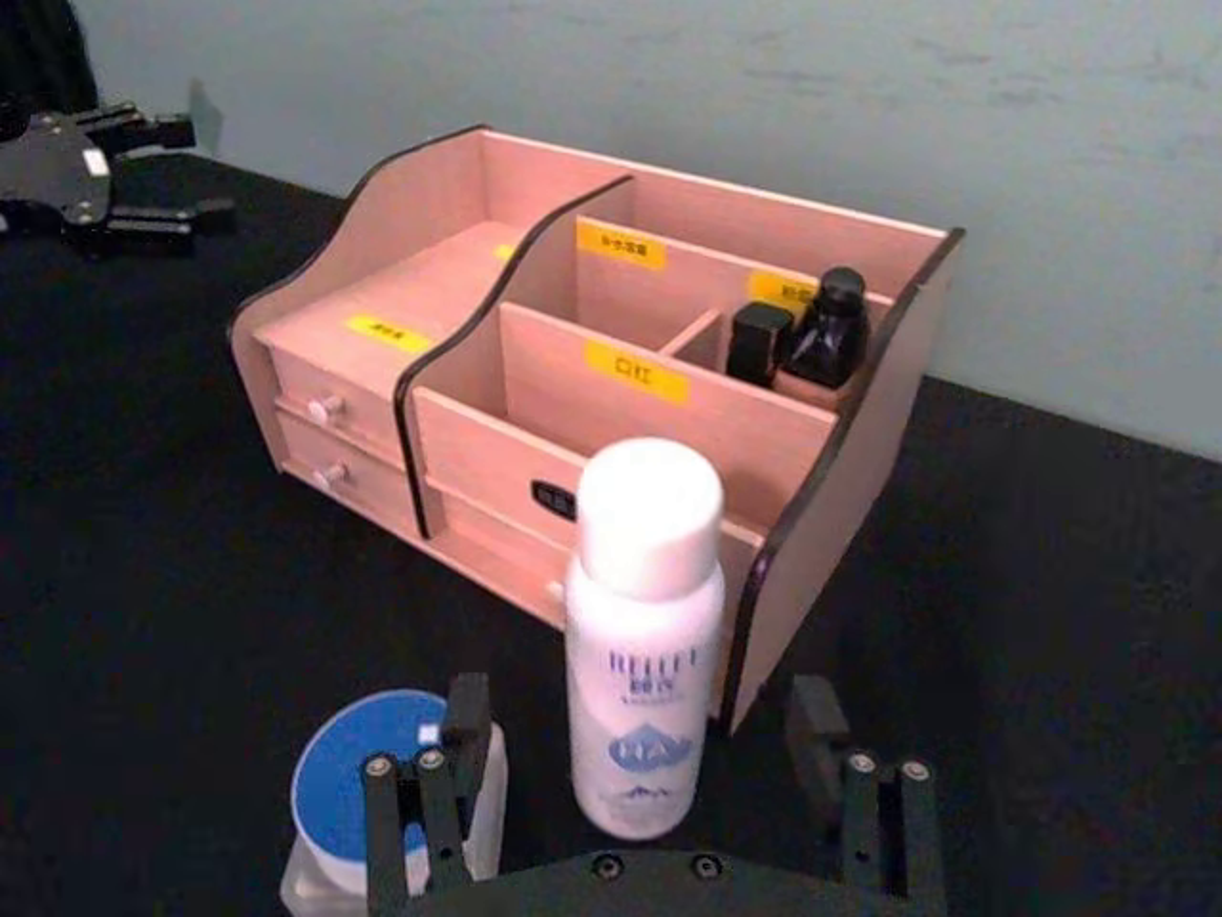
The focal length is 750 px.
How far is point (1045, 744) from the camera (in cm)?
28.3
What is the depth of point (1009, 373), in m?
0.463
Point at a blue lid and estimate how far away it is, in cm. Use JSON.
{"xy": [392, 721], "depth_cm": 23.2}
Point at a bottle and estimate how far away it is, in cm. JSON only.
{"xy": [646, 583], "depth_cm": 18.0}
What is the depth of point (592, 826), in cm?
26.0
